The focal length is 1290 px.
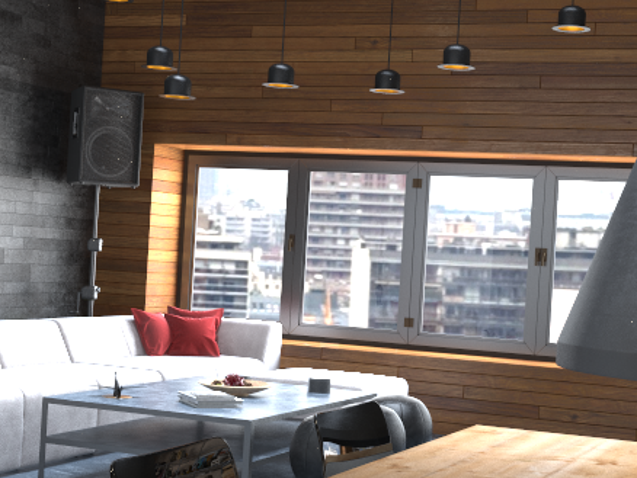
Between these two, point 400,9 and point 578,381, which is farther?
point 400,9

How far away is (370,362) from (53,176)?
2692mm

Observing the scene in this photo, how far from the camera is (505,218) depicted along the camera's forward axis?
9214mm

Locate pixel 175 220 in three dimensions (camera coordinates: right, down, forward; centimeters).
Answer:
(-112, -15, 1017)

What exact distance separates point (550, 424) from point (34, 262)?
3.84m

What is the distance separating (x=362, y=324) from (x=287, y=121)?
161 centimetres

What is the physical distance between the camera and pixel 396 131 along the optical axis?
906 centimetres

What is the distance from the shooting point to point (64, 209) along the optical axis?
9.68 metres

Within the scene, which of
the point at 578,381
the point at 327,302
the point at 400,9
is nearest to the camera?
the point at 578,381

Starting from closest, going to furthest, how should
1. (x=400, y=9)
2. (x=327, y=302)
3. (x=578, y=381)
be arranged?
(x=578, y=381) → (x=400, y=9) → (x=327, y=302)

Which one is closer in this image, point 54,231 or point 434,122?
point 434,122

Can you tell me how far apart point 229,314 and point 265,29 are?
7.27 feet

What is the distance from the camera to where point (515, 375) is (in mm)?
8661

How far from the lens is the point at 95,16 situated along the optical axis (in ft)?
32.6

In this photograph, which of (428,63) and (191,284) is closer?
(428,63)

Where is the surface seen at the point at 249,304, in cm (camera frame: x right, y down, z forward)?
(-53, 51, 1000)

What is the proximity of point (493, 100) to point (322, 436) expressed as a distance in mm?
6080

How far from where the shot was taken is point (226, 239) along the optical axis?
33.1 feet

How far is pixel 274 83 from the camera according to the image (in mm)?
7423

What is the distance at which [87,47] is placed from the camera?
9854 mm

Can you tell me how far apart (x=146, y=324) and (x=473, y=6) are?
10.3 ft

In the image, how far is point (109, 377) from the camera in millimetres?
7326

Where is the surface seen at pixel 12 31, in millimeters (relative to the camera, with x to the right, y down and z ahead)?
(-2101, -1429, 9016)
